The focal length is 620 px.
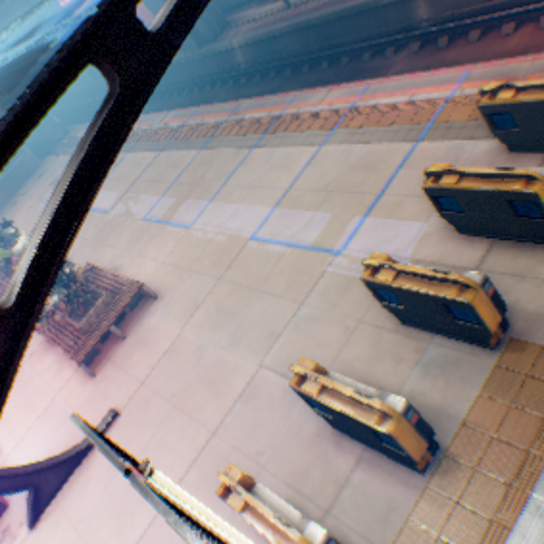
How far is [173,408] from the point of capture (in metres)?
12.8

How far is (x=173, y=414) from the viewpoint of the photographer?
41.5ft

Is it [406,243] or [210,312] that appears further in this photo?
[210,312]

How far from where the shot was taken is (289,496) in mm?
9882

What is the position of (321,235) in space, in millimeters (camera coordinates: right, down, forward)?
(1009, -850, 13704)

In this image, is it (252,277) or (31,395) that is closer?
(252,277)

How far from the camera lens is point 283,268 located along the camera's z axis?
13740mm

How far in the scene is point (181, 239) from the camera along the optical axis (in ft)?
57.2

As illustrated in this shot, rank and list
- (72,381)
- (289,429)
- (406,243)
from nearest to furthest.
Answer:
1. (289,429)
2. (406,243)
3. (72,381)

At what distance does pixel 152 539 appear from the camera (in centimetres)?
1085

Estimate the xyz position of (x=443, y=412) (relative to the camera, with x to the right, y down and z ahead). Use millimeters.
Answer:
(2334, 1932, 9372)

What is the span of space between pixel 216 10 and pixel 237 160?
13263mm

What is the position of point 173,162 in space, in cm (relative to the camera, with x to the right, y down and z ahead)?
(-359, -399, 2162)

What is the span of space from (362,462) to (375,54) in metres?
15.1

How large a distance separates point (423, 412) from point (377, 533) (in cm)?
181

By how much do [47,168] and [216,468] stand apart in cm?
2576

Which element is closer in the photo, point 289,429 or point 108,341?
point 289,429

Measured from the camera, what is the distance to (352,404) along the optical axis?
8676 millimetres

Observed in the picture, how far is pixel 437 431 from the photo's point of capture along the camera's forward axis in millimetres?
9232

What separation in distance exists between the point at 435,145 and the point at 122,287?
28.0 ft

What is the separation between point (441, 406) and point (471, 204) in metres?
3.26

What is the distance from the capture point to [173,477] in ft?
37.8

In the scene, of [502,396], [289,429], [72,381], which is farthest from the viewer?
[72,381]
